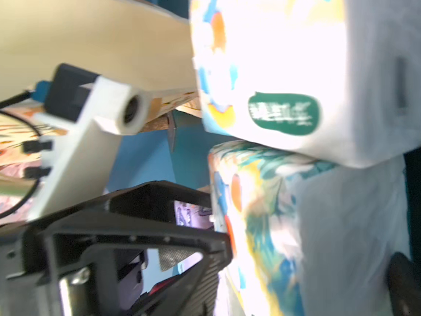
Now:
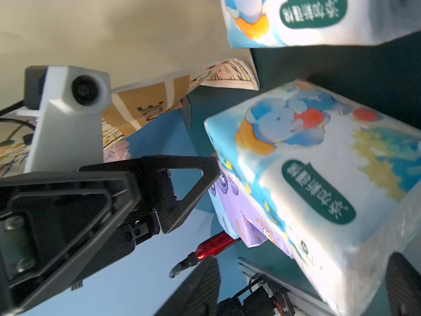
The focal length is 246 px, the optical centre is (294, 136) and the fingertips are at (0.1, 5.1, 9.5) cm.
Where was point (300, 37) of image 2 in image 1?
[269, 138]
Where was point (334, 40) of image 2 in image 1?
[308, 151]
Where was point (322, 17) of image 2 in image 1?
[291, 122]
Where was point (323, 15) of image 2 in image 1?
[292, 121]
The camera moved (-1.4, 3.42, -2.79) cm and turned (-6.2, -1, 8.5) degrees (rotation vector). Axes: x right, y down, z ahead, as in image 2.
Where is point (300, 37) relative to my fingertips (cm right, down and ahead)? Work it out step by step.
Same point in image 1: (269, 138)
Lens distortion: small, but non-square pixels can throw off triangulation
Depth ≈ 12.9 cm
Right of the camera ≈ 0.3 cm
Down from the camera ≈ -4.8 cm
Offset = (right, down, depth) − fingertips = (0.3, -4.8, 12.9) − (0.1, 5.1, 9.5) = (0.2, -9.9, 3.4) cm
Is that point where the fingertips would close? no
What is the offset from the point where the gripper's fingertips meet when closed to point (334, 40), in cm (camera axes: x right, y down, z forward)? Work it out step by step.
Same point in image 1: (308, 151)
Lens distortion: small, but non-square pixels can throw off triangulation
Depth ≈ 11.3 cm
Right of the camera ≈ 1.8 cm
Down from the camera ≈ -4.1 cm
Offset = (right, down, depth) − fingertips = (1.8, -4.1, 11.3) − (0.1, 5.1, 9.5) = (1.7, -9.2, 1.8) cm
Is that point where the fingertips would close? no
